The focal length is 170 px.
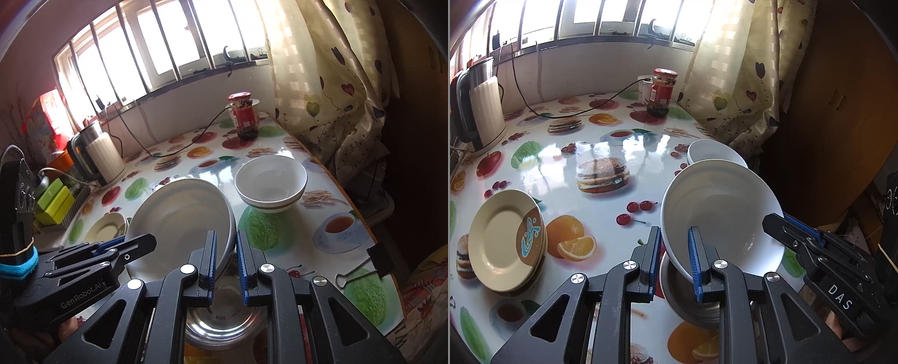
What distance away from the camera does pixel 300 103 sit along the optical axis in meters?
0.47

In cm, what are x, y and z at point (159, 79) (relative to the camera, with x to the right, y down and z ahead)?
(-28.2, -48.3, 60.3)

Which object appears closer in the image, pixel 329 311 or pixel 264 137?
pixel 329 311

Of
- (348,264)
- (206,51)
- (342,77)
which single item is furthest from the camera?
(206,51)

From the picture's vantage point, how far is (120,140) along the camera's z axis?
2.109 ft

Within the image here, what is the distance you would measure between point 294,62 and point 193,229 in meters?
0.55

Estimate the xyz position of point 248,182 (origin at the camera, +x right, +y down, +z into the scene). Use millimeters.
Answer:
(41, -13, 281)

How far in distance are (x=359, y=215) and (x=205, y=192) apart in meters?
0.25

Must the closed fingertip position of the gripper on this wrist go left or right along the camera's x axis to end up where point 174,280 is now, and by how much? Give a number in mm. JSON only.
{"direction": "left", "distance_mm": 23}

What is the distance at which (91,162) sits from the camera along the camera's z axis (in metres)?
0.46

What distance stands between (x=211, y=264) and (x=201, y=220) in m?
0.08

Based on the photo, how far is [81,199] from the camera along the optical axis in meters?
0.53

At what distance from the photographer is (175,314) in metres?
0.05

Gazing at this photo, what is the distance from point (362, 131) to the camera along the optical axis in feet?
1.24

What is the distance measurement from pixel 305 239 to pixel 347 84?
56.6cm

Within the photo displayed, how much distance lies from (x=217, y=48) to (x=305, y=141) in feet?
1.74

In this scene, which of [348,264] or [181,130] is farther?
[181,130]

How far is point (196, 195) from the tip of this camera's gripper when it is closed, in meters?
0.06

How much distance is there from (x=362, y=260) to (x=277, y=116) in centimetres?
55.5

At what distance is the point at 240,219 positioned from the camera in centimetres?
28.5

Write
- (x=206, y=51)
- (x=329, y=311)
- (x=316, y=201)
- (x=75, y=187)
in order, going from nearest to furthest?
(x=329, y=311) < (x=316, y=201) < (x=206, y=51) < (x=75, y=187)

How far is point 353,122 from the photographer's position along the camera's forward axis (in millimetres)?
425

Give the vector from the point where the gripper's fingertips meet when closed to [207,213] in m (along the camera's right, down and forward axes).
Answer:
(-0.016, -0.015, 0.030)

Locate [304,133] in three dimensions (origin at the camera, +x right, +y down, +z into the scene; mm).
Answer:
(282, -198, 532)

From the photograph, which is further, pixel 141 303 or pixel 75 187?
pixel 75 187

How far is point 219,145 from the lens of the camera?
0.52 meters

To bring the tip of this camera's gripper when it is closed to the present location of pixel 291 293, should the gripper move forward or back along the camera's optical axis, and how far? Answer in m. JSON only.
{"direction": "back", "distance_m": 0.071}
